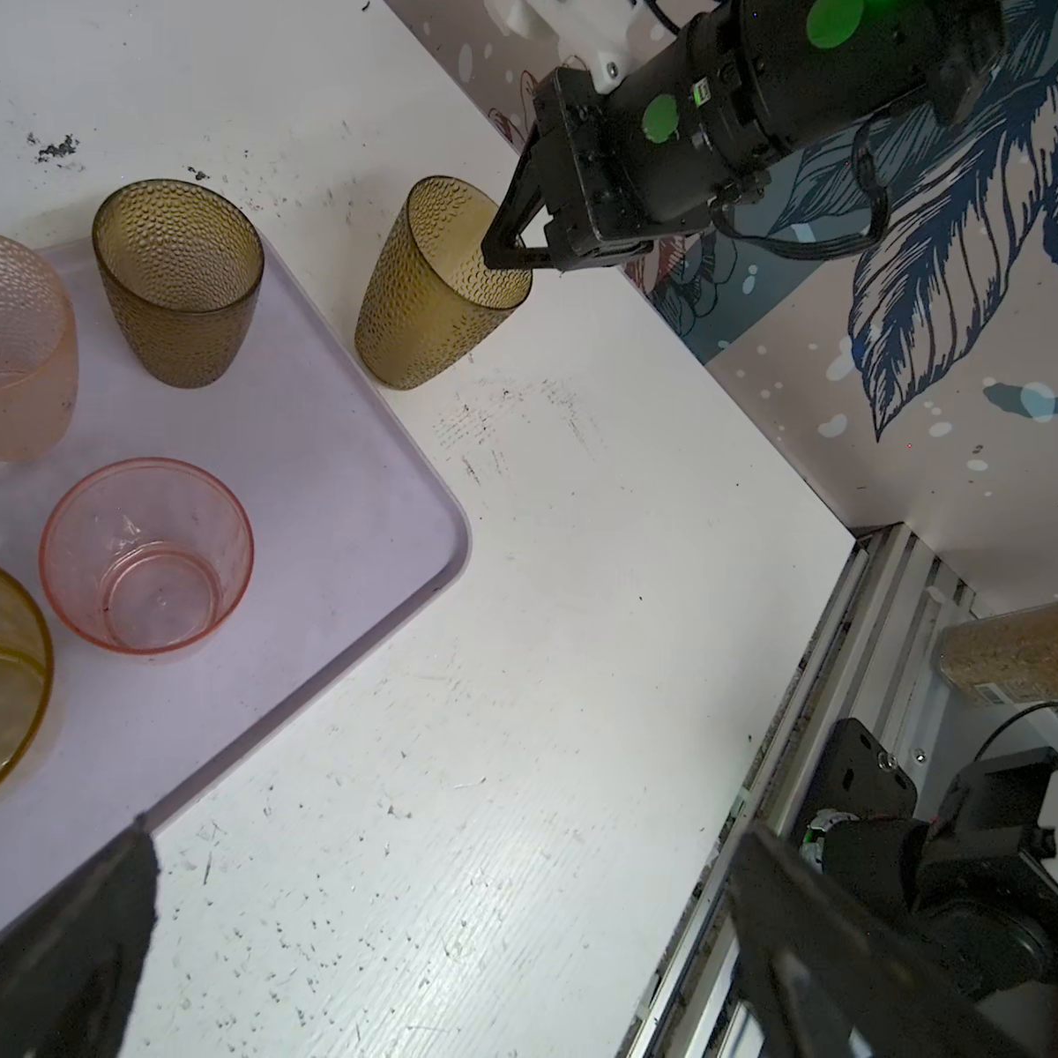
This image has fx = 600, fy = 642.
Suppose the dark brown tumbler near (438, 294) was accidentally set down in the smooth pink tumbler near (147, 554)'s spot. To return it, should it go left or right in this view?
Right.
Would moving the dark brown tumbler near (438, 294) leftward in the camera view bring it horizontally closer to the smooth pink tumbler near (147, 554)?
Yes.
